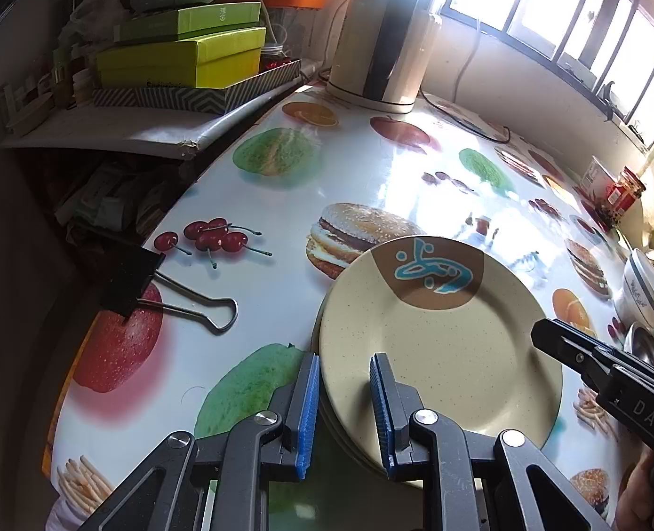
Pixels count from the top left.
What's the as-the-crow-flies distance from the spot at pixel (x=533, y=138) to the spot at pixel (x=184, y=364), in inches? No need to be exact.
About 31 inches.
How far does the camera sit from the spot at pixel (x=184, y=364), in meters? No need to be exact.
Maybe 0.14 meters.
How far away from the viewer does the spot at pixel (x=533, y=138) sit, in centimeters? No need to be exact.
53 centimeters.
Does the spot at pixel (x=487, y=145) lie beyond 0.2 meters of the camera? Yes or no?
yes
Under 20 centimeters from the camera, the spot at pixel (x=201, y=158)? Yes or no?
no
